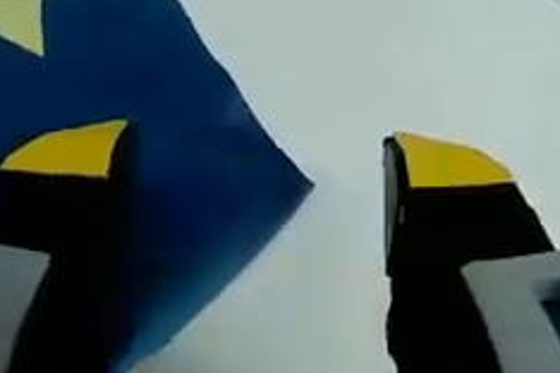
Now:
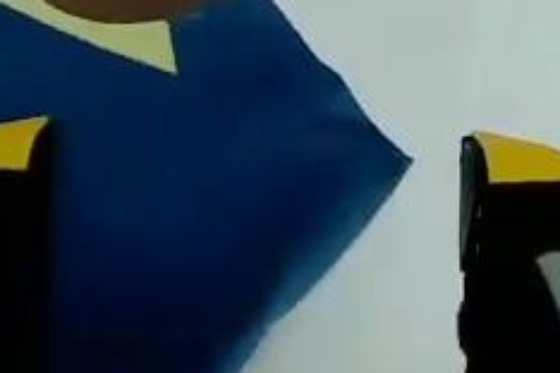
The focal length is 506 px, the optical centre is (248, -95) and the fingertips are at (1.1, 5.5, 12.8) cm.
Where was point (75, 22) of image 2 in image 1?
out of view
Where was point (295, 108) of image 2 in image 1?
[177, 106]
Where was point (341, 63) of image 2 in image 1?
[237, 56]
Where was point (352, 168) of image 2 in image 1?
[241, 183]
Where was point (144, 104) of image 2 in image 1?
[8, 87]
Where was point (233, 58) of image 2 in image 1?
[111, 41]
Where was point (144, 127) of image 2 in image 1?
[4, 115]
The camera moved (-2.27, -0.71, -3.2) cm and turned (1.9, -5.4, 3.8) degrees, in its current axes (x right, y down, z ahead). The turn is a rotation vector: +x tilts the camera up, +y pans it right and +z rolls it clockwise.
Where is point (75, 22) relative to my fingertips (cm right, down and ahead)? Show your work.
Same point in image 1: out of view, so can't triangulate
Depth: about 22.0 cm
Right of the camera: about -8.0 cm
Down from the camera: about 5.4 cm
Offset = (right, down, depth) - fingertips = (-8.0, 5.4, 22.0) - (1.1, 5.5, 12.8) = (-9.1, -0.1, 9.2) cm
Would the fingertips close on that exact spot? no
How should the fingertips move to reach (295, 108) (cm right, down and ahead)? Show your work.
Same point in image 1: (177, 106)
Lens distortion: too large to triangulate
Depth: about 18.6 cm
Right of the camera: about 1.8 cm
Down from the camera: about 8.0 cm
Offset = (right, down, depth) - fingertips = (1.8, 8.0, 18.6) - (1.1, 5.5, 12.8) = (0.7, 2.5, 5.8) cm
Would the fingertips close on that exact spot? no
